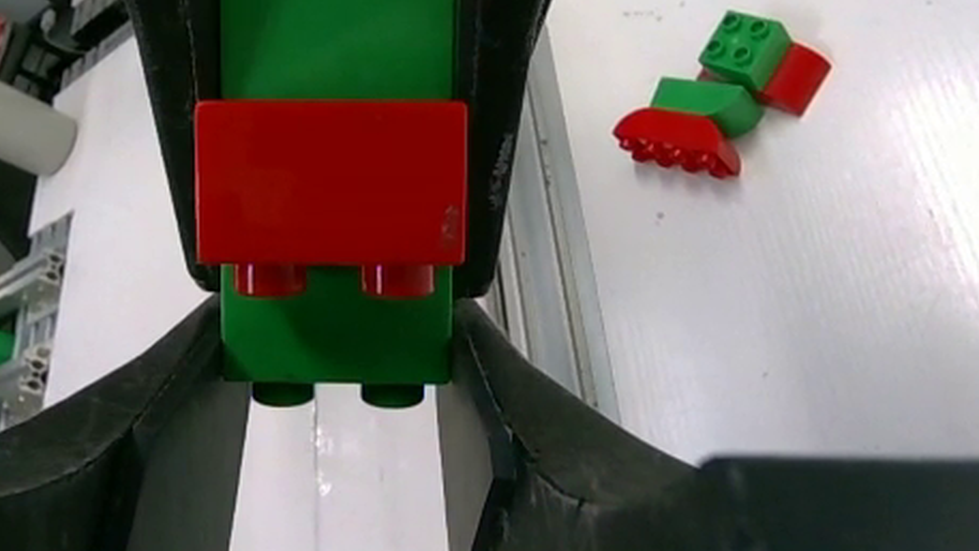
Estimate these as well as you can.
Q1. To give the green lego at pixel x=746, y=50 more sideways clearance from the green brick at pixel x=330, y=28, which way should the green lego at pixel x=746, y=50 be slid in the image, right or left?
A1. Right.

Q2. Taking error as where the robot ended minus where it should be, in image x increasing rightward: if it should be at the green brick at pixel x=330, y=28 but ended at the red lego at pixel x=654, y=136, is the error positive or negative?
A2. Positive.

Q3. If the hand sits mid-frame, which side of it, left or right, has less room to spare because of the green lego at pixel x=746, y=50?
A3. Right.

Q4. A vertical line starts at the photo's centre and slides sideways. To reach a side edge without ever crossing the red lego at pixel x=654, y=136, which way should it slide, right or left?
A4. Left.

